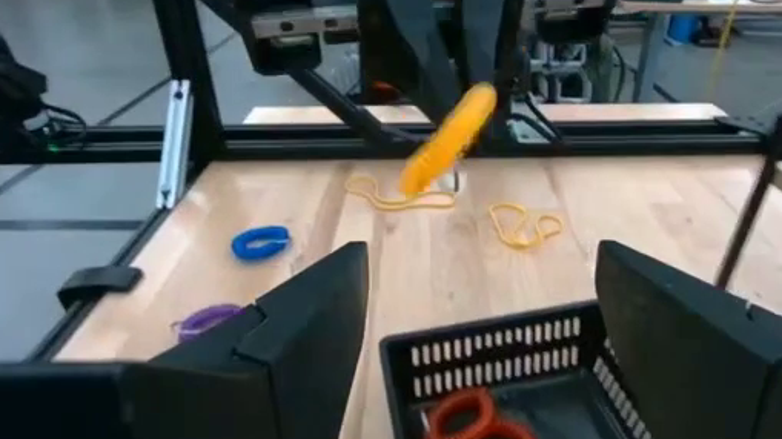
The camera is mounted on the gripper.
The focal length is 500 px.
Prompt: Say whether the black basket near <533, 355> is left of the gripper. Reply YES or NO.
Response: NO.

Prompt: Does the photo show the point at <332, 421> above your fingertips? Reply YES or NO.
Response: NO.

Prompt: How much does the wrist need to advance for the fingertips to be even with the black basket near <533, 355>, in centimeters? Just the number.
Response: 17.4

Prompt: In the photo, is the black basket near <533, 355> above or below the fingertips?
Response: Below.

